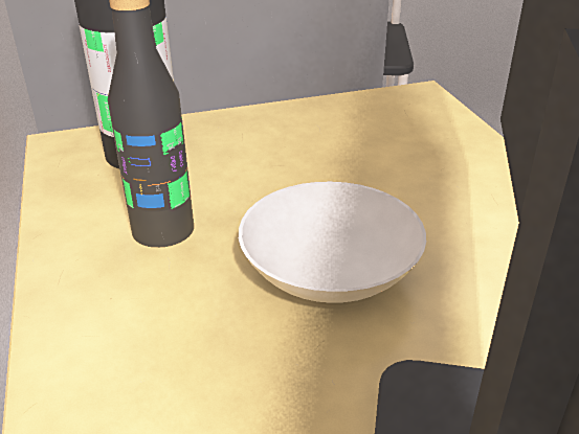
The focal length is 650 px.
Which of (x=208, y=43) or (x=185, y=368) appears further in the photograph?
(x=208, y=43)

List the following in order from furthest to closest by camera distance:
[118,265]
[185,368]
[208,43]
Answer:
[208,43], [118,265], [185,368]

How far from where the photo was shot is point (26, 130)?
2.63m

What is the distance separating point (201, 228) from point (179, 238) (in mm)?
29

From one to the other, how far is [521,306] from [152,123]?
0.35 metres

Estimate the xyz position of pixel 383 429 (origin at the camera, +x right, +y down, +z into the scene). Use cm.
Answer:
(6.1, 13.8, 42.2)

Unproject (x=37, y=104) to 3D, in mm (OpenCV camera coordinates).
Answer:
(-377, -169, 971)

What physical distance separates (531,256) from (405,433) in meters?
0.20

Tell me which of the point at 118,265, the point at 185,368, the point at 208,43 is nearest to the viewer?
the point at 185,368

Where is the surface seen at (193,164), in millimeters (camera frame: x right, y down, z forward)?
(-108, -59, 729)

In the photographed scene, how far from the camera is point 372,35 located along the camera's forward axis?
106.6 centimetres

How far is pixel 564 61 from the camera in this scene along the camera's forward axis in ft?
0.80

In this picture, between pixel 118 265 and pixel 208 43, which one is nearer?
pixel 118 265

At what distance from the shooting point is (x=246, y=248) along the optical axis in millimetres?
535

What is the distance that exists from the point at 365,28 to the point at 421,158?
0.40 metres

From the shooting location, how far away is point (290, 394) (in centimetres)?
45.9

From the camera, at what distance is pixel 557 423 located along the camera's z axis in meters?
0.29

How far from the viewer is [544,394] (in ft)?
0.93

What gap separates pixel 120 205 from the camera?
2.171 feet

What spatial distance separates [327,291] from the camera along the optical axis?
48.4 centimetres

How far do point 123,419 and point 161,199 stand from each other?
20.3 cm

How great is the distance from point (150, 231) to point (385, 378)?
0.26m
